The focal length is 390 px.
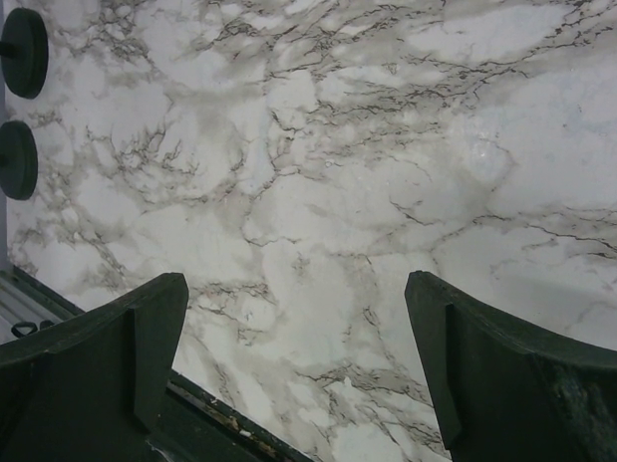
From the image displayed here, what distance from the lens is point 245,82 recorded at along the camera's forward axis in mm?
295

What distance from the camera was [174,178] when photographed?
353 mm

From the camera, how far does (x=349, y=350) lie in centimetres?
26.0

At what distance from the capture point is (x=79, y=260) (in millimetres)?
473

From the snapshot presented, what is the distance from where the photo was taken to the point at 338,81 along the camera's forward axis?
0.249m

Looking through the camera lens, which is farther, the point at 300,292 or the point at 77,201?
the point at 77,201

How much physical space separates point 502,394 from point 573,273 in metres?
0.140

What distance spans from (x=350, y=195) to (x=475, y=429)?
0.176 meters

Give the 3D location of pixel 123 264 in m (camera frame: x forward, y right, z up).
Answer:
(0.416, -0.197, -0.036)

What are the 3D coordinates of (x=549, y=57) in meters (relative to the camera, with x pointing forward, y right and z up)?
(0.183, 0.114, 0.082)

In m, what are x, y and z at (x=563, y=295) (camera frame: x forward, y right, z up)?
(0.186, 0.123, -0.031)

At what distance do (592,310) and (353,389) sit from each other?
5.82 inches

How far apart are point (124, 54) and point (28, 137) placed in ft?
0.782

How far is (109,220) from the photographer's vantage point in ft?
1.395

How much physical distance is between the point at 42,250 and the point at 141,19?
351 millimetres

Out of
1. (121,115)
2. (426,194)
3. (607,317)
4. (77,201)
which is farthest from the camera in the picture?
(77,201)

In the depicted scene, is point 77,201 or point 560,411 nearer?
point 560,411

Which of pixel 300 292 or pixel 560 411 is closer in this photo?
pixel 560 411

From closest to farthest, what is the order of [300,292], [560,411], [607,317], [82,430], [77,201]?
[560,411] → [82,430] → [607,317] → [300,292] → [77,201]

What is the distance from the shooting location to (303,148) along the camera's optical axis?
269mm

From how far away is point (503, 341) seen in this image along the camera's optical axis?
80 millimetres

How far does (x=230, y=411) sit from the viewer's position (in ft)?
1.125

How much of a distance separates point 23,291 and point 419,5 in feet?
2.164
